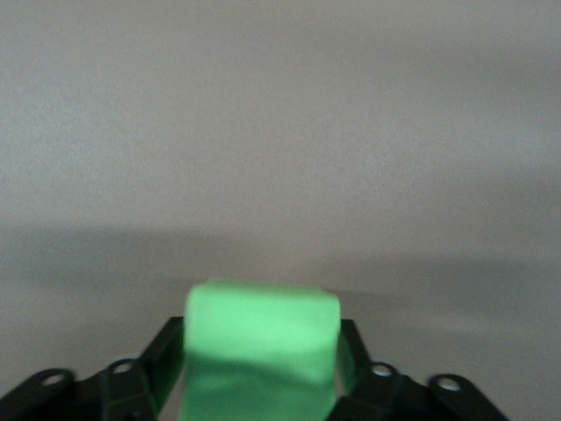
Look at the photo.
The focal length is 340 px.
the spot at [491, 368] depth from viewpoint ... 199 mm.
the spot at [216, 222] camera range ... 192 mm.
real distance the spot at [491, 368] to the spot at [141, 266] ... 212 mm.
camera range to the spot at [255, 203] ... 193 mm.
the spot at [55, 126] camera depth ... 187 mm.
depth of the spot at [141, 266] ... 190 mm.
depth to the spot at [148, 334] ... 191 mm.
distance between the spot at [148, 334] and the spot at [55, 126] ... 127 mm.
